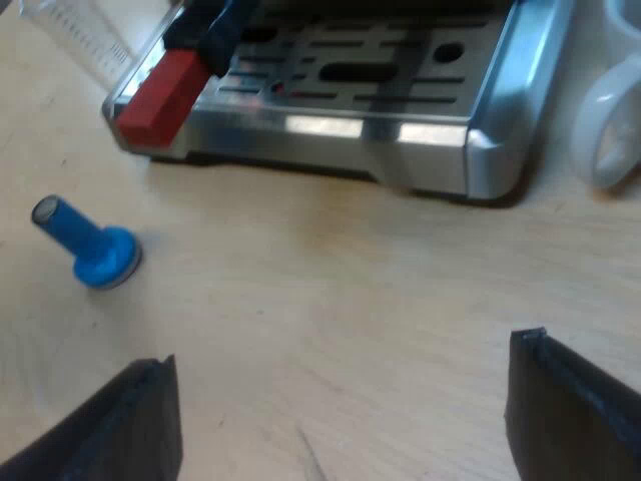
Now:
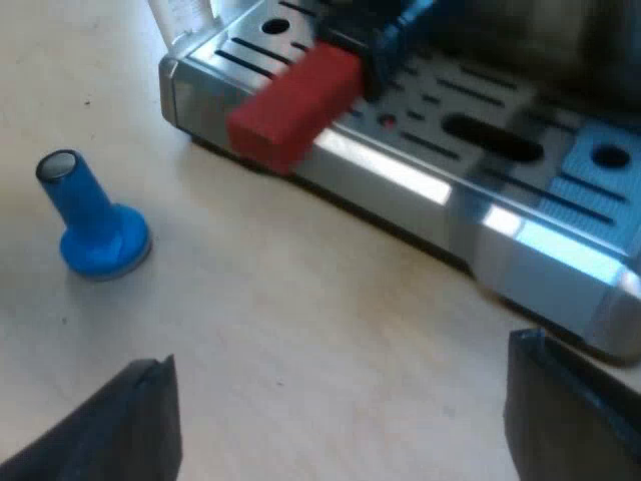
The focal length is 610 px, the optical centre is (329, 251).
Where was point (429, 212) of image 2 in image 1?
[327, 146]
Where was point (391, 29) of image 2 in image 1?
[213, 23]
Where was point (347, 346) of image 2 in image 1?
[303, 268]
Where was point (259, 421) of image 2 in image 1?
[252, 342]
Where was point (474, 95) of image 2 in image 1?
[339, 44]
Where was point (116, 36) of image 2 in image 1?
[71, 103]
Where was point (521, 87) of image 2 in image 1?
[374, 25]
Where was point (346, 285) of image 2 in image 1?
[293, 225]
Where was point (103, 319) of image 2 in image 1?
[121, 313]
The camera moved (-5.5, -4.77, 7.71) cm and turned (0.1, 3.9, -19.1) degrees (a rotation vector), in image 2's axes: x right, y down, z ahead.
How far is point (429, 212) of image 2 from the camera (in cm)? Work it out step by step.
In image 1: (327, 146)
Lens distortion: small
With the camera's turn undone = (327, 146) rotated by (-0.1, -3.9, 19.1) degrees = (321, 145)
Shift in x = 321 - 429 = -108 px
Pixels from centre = 321 - 329 = -8 px
Depth = (focal length * move right - pixels from centre * move ahead) / shift = (610 * (-5.5) - (-8) * 7.71) / (-108) = (-3355 - (-61.68)) / (-108) = -3293.32 / (-108) = 30.5 cm
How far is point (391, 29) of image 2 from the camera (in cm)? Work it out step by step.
In image 1: (213, 23)
Lens distortion: small
With the camera's turn undone = (213, 23) rotated by (-0.1, -3.9, 19.1) degrees = (253, -11)
Shift in x = 253 - 391 = -138 px
Pixels from centre = 253 - 329 = -76 px
Depth = (focal length * move right - pixels from centre * move ahead) / shift = (610 * (-5.5) - (-76) * 7.71) / (-138) = (-3355 - (-585.96)) / (-138) = -2769.04 / (-138) = 20.1 cm
